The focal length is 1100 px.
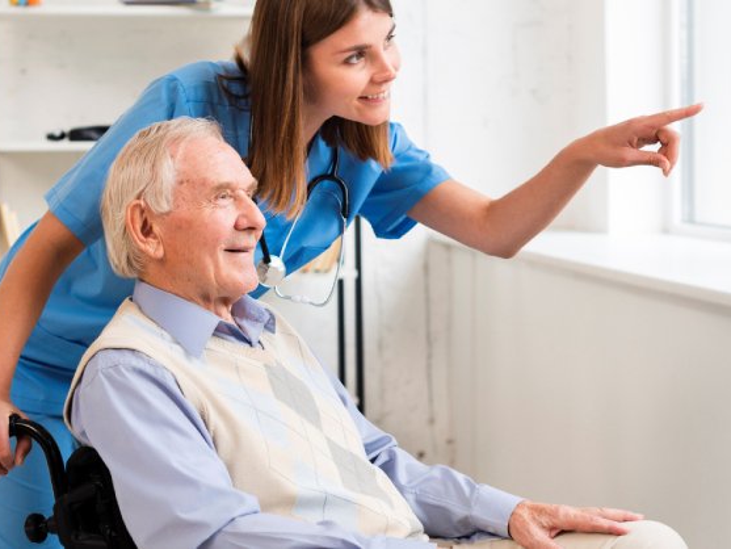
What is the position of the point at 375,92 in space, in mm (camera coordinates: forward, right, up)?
(1552, 15, 257)

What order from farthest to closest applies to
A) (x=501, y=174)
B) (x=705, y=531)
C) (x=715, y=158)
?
(x=501, y=174) > (x=715, y=158) > (x=705, y=531)

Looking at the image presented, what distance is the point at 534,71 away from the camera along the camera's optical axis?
336cm

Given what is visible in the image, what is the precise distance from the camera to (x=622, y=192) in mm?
2996

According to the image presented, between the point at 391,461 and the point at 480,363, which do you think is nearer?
the point at 391,461

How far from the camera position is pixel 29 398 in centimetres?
156

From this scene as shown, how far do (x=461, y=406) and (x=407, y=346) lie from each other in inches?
10.5

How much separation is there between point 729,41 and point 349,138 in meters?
1.44

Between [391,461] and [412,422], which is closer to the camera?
[391,461]

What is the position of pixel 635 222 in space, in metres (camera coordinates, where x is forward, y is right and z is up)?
(3.00, 0.74, 0.14)

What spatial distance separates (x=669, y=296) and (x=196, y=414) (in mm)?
967

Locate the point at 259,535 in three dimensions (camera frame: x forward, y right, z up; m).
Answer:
(1.14, -0.11, -0.27)

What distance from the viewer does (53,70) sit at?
3.25 metres

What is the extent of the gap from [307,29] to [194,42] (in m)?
1.87

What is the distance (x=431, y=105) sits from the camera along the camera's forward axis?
3.37 m

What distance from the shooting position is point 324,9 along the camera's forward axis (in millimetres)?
1495

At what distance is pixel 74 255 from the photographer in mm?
1467

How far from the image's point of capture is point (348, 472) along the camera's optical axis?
1.37 m

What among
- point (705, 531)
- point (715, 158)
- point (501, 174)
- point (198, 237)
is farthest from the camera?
point (501, 174)

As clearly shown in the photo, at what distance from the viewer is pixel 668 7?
2.94m

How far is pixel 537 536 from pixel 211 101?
2.39ft

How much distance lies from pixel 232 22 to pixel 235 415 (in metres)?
2.27

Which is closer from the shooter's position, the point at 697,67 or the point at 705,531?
the point at 705,531
